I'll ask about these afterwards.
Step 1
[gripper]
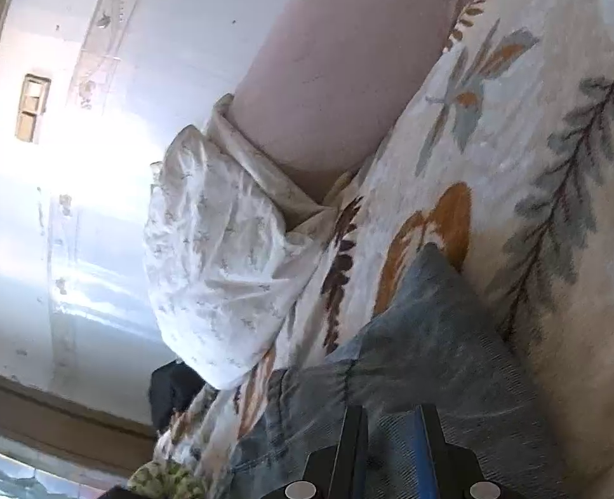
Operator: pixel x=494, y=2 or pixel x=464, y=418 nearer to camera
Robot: pixel x=464, y=418
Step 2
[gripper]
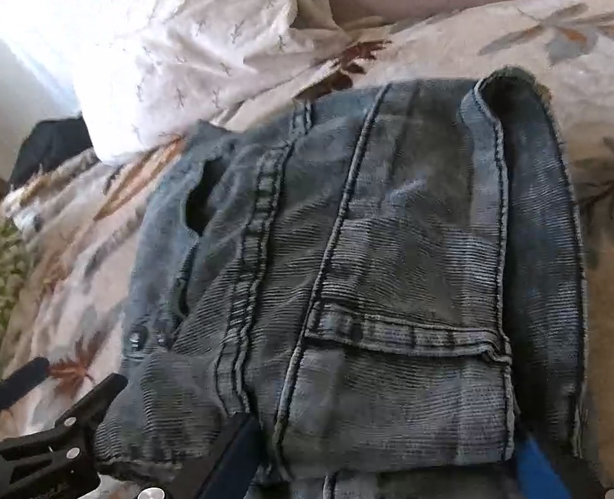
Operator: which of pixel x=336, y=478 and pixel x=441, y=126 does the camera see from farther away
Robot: pixel x=441, y=126
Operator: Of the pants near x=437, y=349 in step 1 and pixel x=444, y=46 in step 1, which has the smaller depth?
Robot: the pants near x=437, y=349 in step 1
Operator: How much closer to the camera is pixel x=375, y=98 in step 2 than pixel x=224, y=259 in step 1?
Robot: 0.344 metres
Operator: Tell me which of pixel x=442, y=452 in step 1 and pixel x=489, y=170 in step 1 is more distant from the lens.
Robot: pixel x=489, y=170 in step 1
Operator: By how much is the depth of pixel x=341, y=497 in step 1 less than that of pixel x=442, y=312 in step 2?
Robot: 0.039 metres
